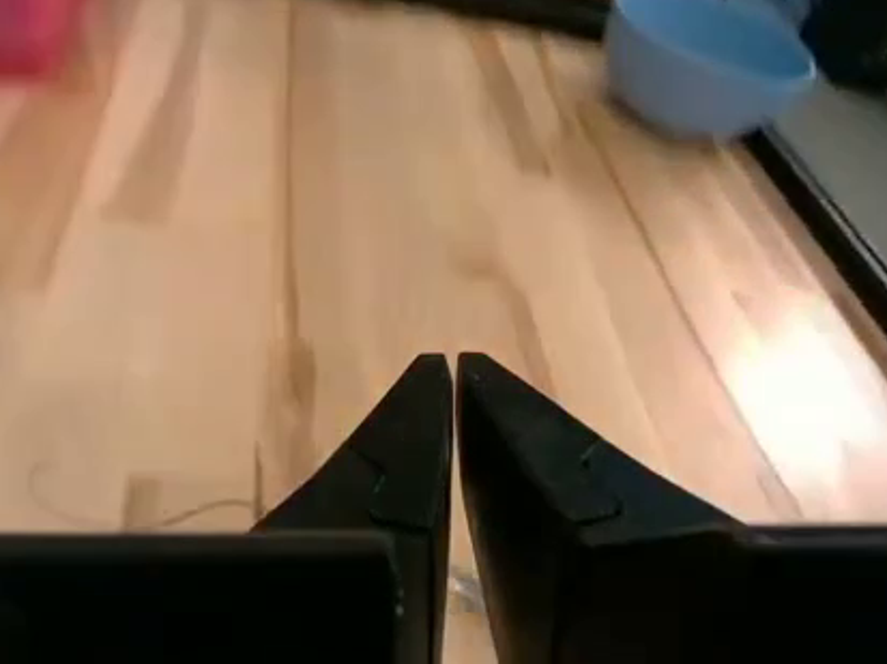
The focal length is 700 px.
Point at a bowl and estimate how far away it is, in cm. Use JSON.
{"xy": [720, 41], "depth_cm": 53.9}
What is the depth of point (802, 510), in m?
0.30
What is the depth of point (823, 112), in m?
2.81
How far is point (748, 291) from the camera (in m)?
0.40
